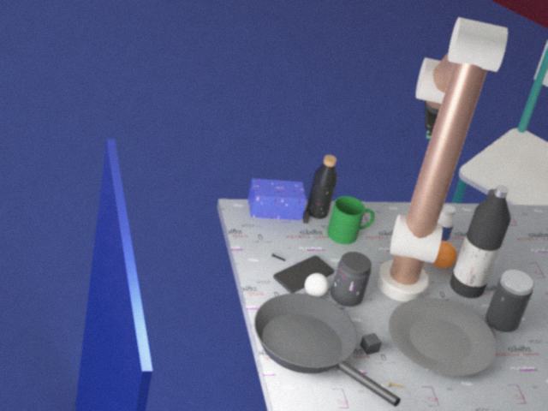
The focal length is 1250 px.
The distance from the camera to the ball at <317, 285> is 3.0 meters.
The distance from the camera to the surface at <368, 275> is 2.9 meters.
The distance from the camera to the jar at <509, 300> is 3.0 meters.
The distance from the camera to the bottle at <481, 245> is 3.0 meters.
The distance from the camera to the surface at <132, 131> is 4.7 meters.
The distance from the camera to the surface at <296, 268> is 3.1 meters.
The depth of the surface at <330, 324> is 2.9 meters.
